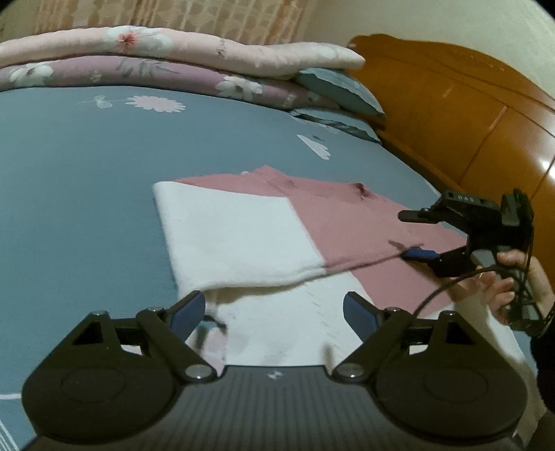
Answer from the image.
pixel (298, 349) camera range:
17 cm
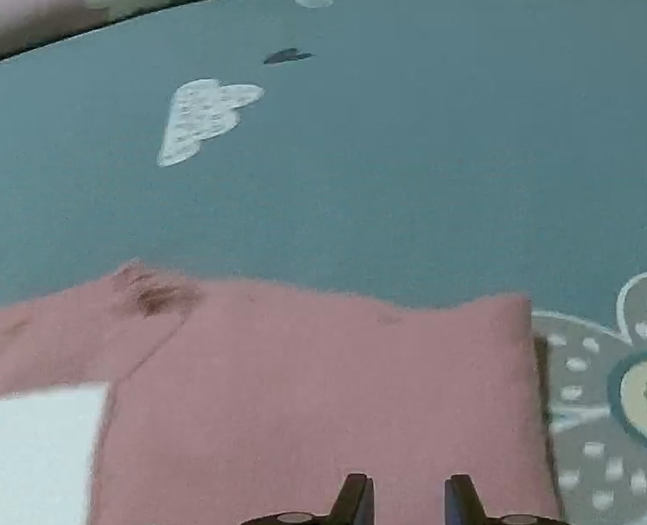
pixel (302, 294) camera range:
27 cm
